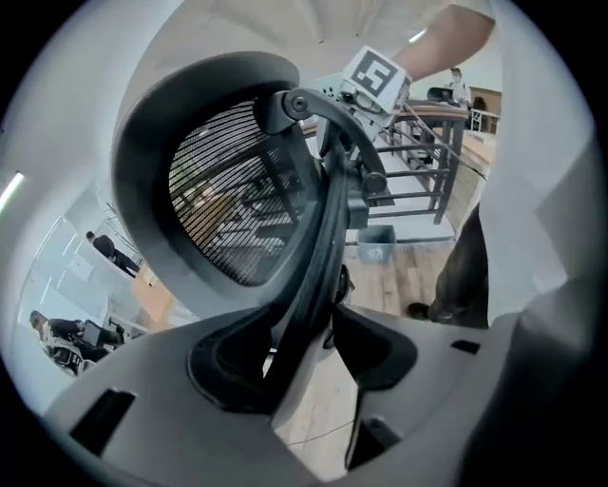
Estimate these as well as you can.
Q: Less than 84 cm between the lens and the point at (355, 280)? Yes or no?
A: No.
